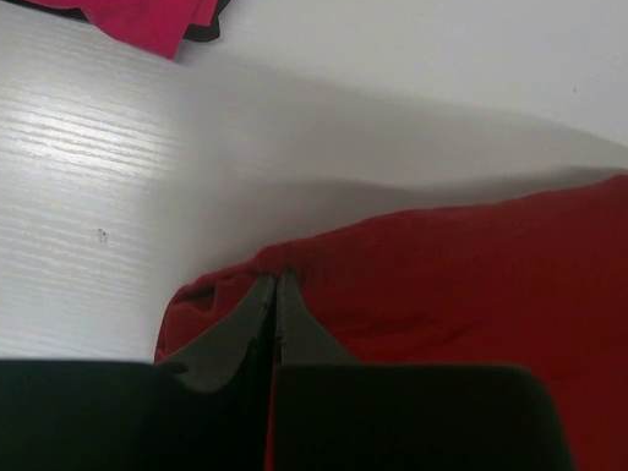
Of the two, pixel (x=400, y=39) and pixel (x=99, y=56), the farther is pixel (x=400, y=39).
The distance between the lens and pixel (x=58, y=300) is 24.0 cm.
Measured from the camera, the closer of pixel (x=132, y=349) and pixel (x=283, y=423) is pixel (x=283, y=423).
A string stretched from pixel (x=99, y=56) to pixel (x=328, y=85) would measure 11.5 cm.
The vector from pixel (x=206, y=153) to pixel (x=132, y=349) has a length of 11.2 cm.
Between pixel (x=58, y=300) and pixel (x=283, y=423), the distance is 24.6 cm.
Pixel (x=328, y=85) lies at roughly 25.4 cm from the camera.
